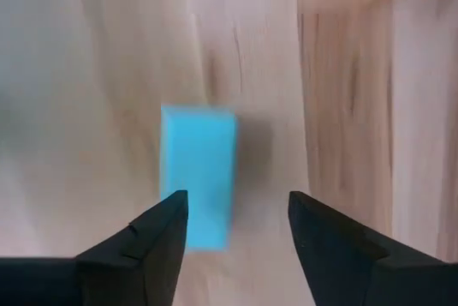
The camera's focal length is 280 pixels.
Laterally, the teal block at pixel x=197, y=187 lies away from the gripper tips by 19mm left.
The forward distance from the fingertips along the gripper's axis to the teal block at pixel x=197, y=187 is 10mm.
